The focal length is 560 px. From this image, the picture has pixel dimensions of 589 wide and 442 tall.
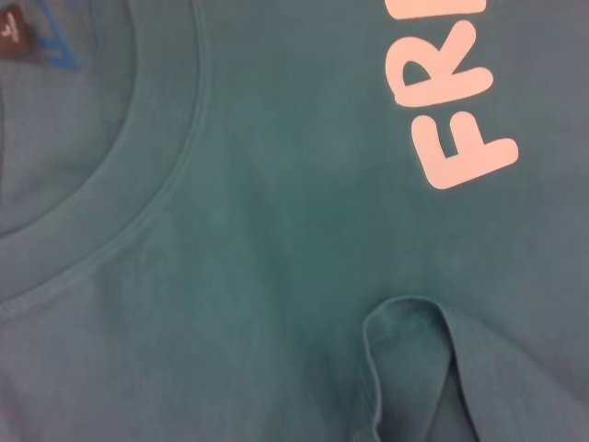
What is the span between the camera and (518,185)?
266 millimetres

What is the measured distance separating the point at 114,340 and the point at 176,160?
0.238ft

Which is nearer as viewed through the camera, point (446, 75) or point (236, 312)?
point (236, 312)

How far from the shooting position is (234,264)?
225 mm

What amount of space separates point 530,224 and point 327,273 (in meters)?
0.105

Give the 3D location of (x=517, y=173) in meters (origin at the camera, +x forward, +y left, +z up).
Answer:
(0.267, -0.103, 0.023)

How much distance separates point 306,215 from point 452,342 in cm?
8.8

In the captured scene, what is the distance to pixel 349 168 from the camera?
0.243m

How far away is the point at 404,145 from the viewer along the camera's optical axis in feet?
0.825

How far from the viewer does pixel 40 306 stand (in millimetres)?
204

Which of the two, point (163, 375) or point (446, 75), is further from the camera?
point (446, 75)

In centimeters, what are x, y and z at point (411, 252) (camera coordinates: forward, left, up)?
(24.8, -5.0, -1.3)

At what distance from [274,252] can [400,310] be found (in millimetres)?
62

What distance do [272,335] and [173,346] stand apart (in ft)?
0.130

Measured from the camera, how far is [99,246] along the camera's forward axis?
0.211 meters

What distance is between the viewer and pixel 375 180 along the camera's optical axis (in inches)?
9.69

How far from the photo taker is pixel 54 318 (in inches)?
8.06

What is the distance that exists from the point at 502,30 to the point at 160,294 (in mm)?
200

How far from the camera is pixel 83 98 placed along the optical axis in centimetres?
21.3

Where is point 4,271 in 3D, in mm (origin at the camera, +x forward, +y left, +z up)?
(201, 106, -17)

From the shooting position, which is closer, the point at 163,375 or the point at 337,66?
the point at 163,375
